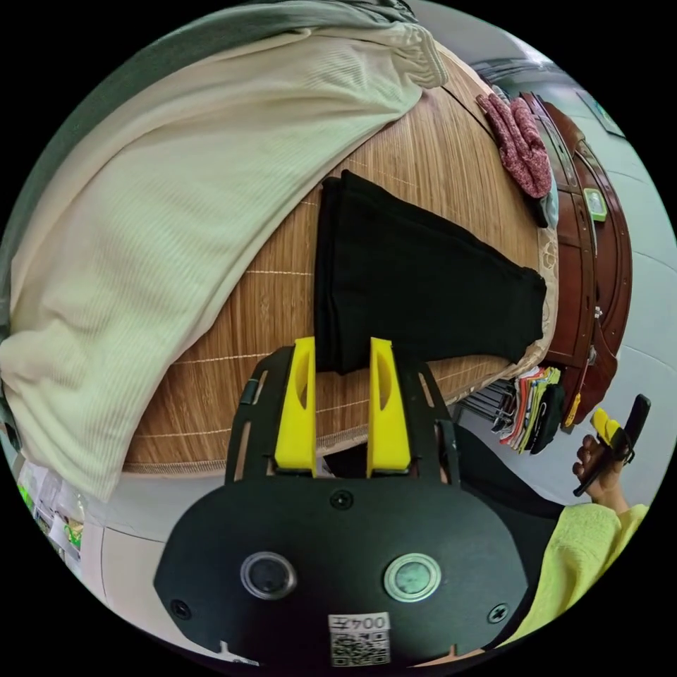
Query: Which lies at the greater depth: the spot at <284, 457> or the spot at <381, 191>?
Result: The spot at <381, 191>
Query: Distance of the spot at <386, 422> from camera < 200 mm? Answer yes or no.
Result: Yes
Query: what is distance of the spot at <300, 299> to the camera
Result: 157 mm
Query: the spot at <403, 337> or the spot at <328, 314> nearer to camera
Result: The spot at <328, 314>
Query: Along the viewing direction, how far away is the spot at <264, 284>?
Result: 140 mm
